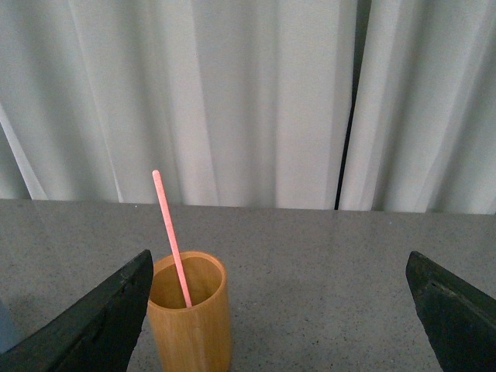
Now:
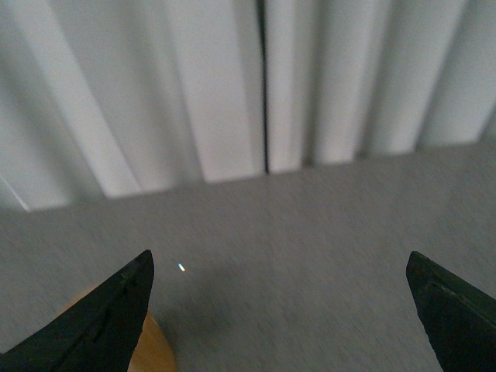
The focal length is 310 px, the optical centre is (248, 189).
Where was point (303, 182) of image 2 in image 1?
[372, 222]
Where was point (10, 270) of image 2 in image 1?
[100, 244]
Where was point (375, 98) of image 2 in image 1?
[456, 153]
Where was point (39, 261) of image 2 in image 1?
[124, 242]
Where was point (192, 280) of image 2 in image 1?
[255, 285]
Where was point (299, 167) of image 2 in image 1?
[370, 209]
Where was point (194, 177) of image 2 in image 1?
[267, 202]
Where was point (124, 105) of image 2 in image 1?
[225, 124]
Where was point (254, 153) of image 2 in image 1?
[328, 187]
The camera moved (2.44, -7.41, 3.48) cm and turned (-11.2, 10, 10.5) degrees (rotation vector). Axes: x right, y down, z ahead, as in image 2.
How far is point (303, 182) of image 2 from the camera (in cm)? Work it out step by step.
Same point in image 1: (372, 222)
Lens distortion: small
Without the rotation = (372, 222) rotated by (11.2, -10, -10.5) degrees = (312, 144)
Disparity in y = 144 − 182 = -38 px
Pixels from centre = 144 − 189 = -45 px
Depth = (focal length × move down − pixels from centre × move ahead) / disparity = (310 × (-7.41) − (-45) × 3.48) / (-38) = (-2297.1 − (-156.6)) / (-38) = -2140.5 / (-38) = 56.3 cm
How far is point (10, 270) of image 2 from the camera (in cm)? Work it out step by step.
Same point in image 1: (100, 244)
Lens distortion: small
Without the rotation = (100, 244) rotated by (11.2, -10, -10.5) degrees = (40, 219)
Disparity in y = 219 − 270 = -51 px
Pixels from centre = 219 − 189 = 30 px
Depth = (focal length × move down − pixels from centre × move ahead) / disparity = (310 × (-7.41) − 30 × 3.48) / (-51) = (-2297.1 − 104.4) / (-51) = -2401.5 / (-51) = 47.1 cm
